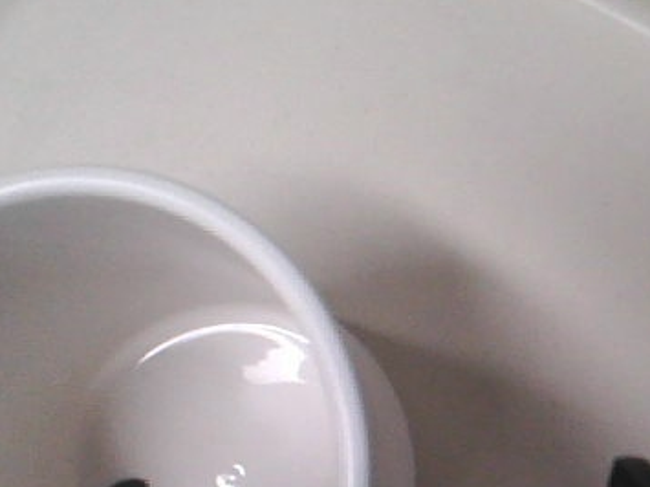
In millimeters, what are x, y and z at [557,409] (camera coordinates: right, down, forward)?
(52, 37, 199)

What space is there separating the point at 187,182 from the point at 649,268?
0.115 meters

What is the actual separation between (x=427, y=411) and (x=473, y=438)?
0.012m

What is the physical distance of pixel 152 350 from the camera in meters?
0.222

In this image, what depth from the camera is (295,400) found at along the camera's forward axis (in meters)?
0.213

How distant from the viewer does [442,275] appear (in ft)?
0.699

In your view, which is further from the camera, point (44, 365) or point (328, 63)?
point (328, 63)

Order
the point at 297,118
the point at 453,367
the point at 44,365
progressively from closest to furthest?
the point at 44,365 < the point at 453,367 < the point at 297,118

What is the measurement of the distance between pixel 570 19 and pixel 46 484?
0.532 feet

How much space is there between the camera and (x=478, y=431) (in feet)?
0.661

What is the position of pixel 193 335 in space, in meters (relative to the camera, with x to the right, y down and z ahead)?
(-0.032, 0.023, 0.221)

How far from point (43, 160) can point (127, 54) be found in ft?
0.118

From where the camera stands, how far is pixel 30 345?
0.178 metres

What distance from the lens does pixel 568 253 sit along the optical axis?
20.8 centimetres

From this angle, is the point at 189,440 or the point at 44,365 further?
the point at 189,440

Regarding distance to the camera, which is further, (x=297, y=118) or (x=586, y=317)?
(x=297, y=118)

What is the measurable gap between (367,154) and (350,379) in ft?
0.361

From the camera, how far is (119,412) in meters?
0.218

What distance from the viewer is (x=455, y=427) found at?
0.203 meters

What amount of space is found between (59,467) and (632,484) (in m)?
0.137

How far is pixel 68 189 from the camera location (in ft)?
0.444

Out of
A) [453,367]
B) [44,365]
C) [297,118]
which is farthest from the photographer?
[297,118]

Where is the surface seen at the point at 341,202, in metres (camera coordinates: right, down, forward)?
(0.004, -0.010, 0.223)
